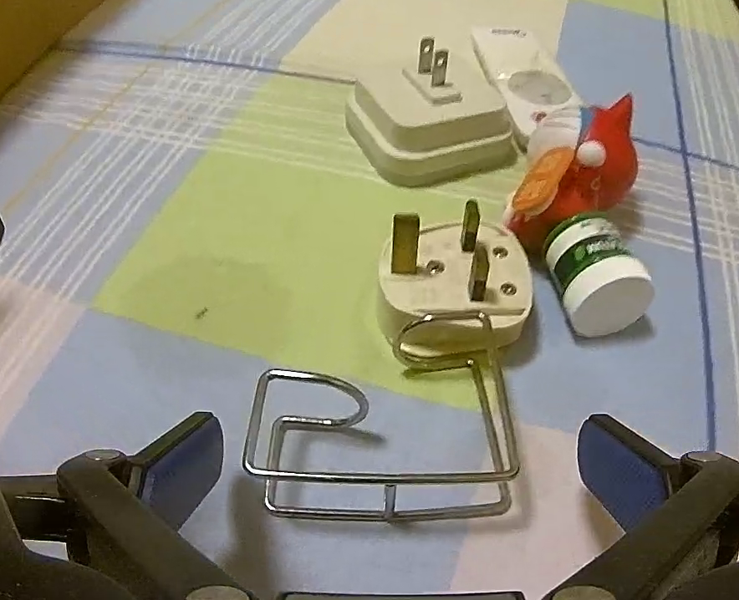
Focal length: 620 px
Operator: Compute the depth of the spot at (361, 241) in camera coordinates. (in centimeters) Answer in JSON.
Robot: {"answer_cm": 23.8}
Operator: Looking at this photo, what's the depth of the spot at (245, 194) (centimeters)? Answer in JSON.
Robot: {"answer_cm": 25.5}
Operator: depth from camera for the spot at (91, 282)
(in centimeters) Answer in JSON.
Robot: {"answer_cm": 22.2}
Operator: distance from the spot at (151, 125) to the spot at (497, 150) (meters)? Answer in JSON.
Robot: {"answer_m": 0.167}
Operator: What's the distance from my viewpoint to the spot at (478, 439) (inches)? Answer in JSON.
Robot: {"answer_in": 7.3}
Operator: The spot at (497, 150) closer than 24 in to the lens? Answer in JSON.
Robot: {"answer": true}
